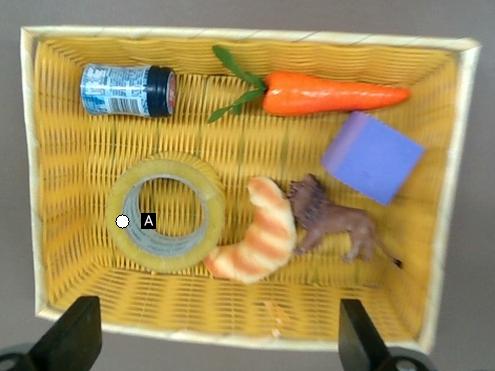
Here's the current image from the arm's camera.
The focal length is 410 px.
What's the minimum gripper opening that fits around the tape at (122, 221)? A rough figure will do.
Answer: about 0.11 metres
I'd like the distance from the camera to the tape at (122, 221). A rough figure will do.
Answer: about 0.38 metres
